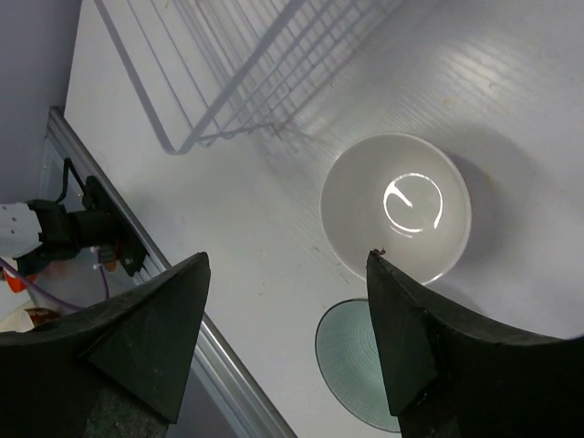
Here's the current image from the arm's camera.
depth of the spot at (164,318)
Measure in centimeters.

10.0 cm.

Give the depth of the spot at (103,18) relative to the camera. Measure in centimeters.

53.9 cm.

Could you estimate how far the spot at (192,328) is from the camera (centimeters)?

12.6 cm.

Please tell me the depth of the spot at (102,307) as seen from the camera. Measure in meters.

0.090 m.

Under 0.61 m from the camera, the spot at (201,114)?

Yes.

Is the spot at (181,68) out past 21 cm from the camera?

Yes.

